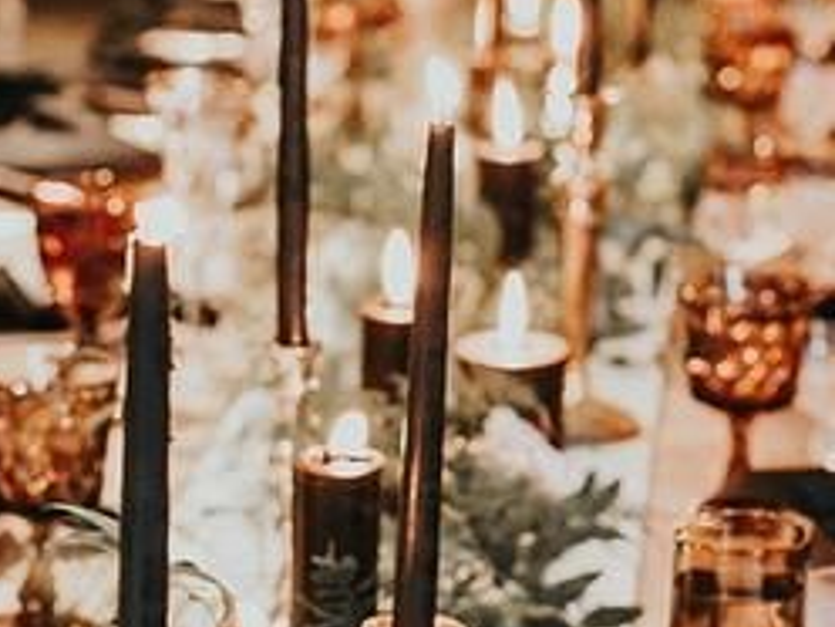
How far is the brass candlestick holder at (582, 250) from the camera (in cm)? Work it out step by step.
Endpoints: (578, 101), (615, 444)
Physical size: about 30.1 cm
Size in the image = sqrt((615 - 578)^2 + (444 - 101)^2) = 345 px
Focal length: about 2950 px
Depth = focal length * physical size / size in the image = 2950 * 30.1 / 345 = 257.4 cm
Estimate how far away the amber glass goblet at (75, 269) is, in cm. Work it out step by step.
Endpoints: (80, 180), (87, 344)
Physical size: about 12.7 cm
Size in the image = sqrt((87 - 80)^2 + (344 - 180)^2) = 164 px
Depth = focal length * physical size / size in the image = 2950 * 12.7 / 164 = 228.4 cm
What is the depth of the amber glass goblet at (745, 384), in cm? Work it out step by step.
Endpoints: (728, 263), (728, 488)
Physical size: about 17.7 cm
Size in the image = 488 - 263 = 225 px
Depth = focal length * physical size / size in the image = 2950 * 17.7 / 225 = 232.1 cm
